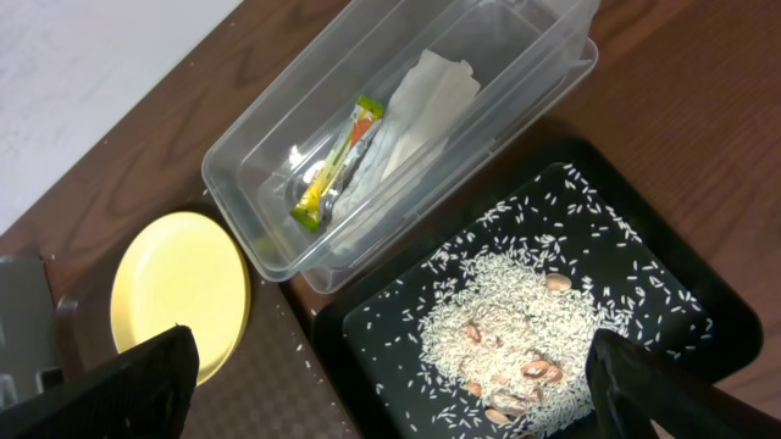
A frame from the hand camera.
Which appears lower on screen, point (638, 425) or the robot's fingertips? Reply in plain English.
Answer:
Point (638, 425) is lower in the camera image.
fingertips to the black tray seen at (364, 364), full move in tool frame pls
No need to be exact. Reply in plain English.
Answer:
2 cm to the left, 20 cm down and 20 cm forward, relative to the hand.
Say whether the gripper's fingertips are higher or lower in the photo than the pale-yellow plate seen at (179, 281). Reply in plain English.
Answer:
The gripper's fingertips are lower in the photo.
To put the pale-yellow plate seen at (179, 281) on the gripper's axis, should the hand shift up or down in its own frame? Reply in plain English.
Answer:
In the tool frame, the vertical direction toward the pale-yellow plate seen at (179, 281) is down.
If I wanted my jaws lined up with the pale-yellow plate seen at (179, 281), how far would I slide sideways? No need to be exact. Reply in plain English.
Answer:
23 cm to the left or so.
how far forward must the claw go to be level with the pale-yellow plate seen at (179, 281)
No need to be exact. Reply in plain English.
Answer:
29 cm or so.
